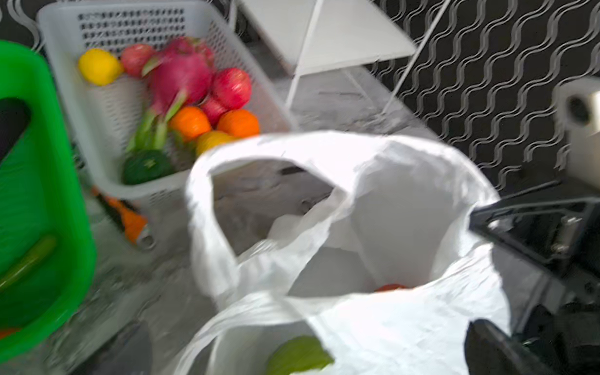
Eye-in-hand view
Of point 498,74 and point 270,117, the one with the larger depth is point 498,74.
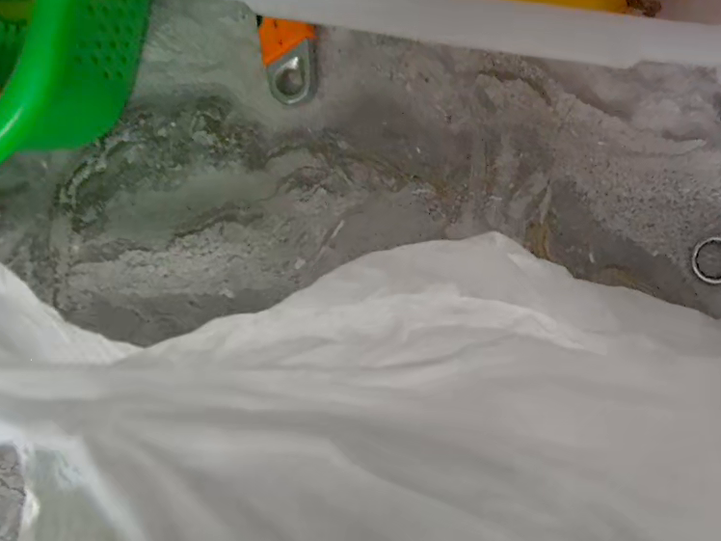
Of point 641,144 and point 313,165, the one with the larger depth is point 313,165.
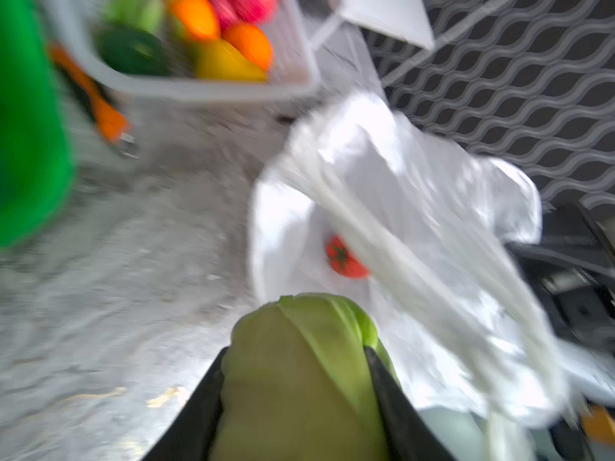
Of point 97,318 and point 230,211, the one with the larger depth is point 230,211.
